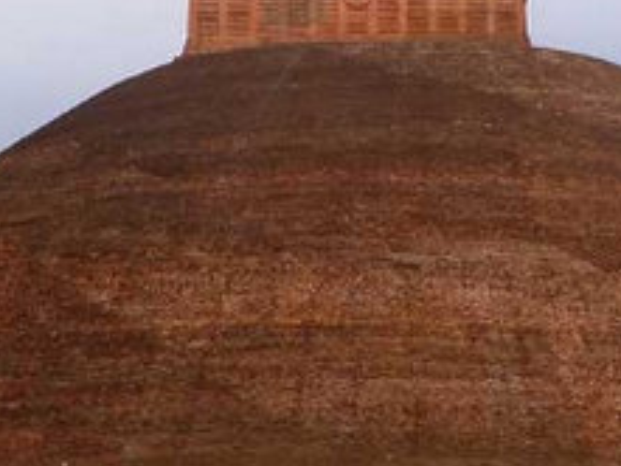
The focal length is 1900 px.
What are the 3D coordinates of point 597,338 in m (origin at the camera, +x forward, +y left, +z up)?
(23.27, -3.53, -1.30)

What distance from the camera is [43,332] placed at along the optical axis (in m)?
24.1

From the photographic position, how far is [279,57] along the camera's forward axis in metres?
29.6

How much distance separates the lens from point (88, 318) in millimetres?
24061

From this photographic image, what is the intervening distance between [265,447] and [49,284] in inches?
177

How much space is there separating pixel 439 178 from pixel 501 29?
24.5 feet

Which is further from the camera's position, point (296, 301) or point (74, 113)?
point (74, 113)

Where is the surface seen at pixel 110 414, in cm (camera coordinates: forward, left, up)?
(2269, 238, -216)

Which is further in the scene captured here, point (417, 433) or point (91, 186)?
point (91, 186)

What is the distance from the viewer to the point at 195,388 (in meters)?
22.7

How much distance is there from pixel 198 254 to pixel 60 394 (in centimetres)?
265

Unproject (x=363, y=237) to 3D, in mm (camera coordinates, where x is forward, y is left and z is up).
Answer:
(24319, -685, -54)

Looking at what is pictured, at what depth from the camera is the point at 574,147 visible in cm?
2653

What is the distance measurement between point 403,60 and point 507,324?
22.2 feet

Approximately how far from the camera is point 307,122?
2681cm

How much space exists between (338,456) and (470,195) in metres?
4.92

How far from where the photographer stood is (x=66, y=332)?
78.8ft

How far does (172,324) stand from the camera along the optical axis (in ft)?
77.4

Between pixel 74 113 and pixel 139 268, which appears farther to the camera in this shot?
pixel 74 113

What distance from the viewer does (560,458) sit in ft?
71.5

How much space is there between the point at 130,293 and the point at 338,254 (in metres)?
2.69
